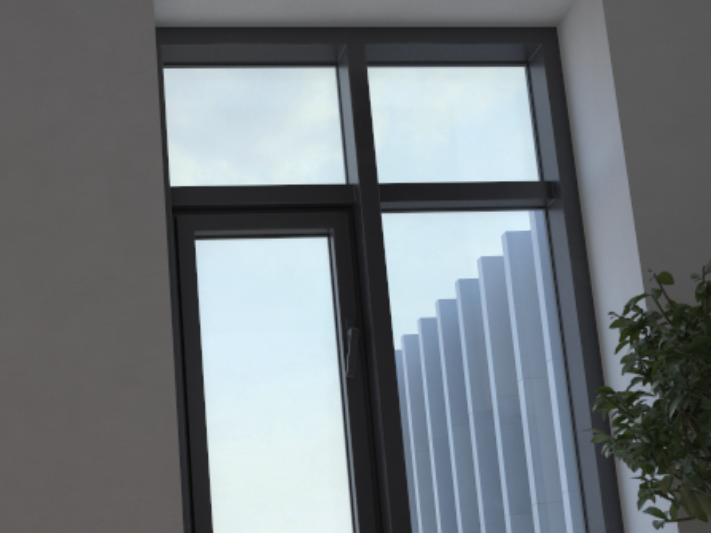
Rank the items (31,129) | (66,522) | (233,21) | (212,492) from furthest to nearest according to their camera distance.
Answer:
(233,21), (212,492), (31,129), (66,522)

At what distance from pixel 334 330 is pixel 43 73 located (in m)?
1.14

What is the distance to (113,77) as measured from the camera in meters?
3.81

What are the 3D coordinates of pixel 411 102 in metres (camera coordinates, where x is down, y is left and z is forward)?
(-0.51, -0.17, 4.51)

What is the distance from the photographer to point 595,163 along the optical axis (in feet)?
14.0

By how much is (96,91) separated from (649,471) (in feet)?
5.70

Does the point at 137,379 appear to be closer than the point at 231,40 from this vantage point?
Yes

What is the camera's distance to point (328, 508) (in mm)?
4049

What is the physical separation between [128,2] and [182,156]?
57 centimetres

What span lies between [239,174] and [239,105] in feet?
0.74

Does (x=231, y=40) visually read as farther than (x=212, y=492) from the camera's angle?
Yes

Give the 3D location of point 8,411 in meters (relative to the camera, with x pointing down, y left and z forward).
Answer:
(0.36, 0.87, 3.48)

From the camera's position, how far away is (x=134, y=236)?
3.69 meters

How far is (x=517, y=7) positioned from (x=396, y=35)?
14.6 inches

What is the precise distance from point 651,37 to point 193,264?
58.1 inches

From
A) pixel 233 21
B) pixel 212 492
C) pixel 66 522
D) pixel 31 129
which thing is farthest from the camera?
pixel 233 21

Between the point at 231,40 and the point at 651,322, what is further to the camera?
the point at 231,40

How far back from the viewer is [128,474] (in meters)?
3.49

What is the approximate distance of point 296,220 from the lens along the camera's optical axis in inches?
167

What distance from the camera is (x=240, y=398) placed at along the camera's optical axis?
4093 millimetres

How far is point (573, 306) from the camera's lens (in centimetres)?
429

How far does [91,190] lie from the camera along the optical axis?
370 cm

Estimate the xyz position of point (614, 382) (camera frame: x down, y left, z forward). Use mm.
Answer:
(337, -743, 4148)
